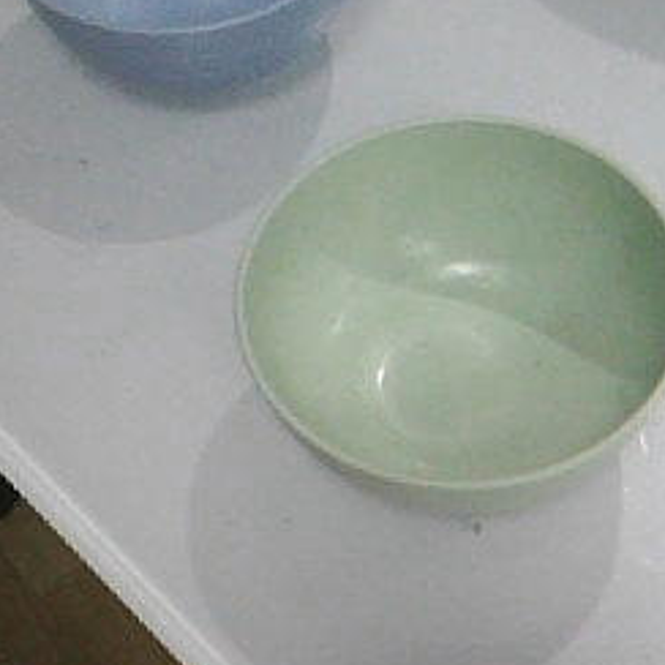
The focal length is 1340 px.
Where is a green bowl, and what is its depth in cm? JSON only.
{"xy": [467, 295], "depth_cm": 46.1}
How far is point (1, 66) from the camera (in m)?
0.520
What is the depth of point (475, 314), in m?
0.459
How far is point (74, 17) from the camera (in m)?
0.457
